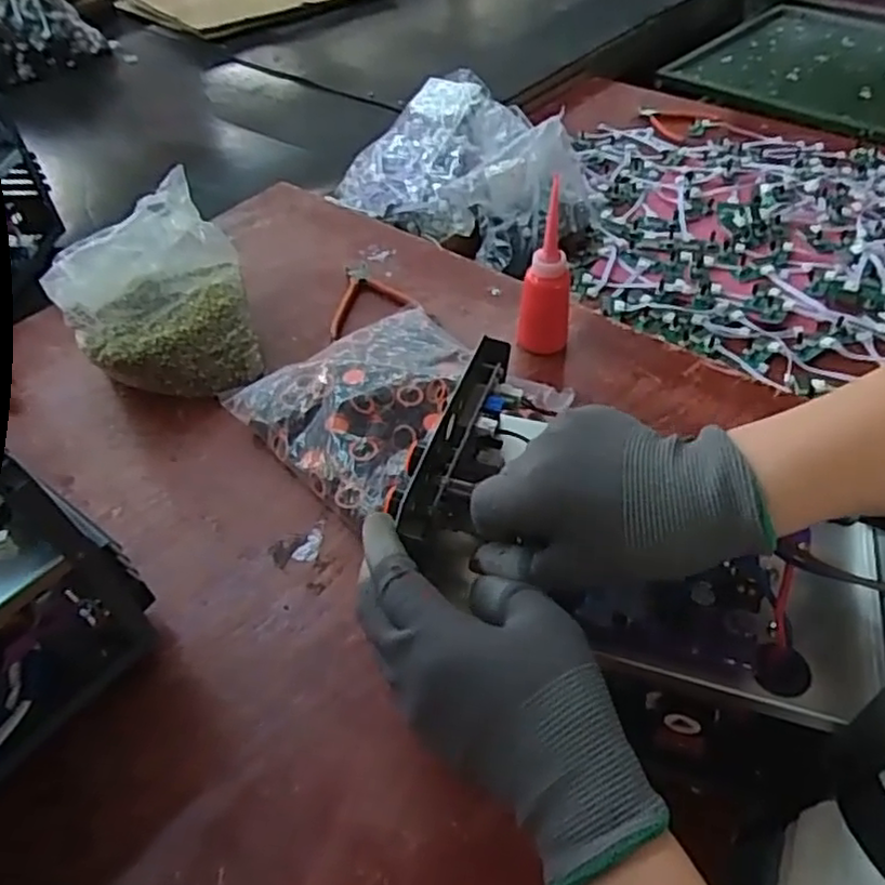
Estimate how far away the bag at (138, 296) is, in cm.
65.5
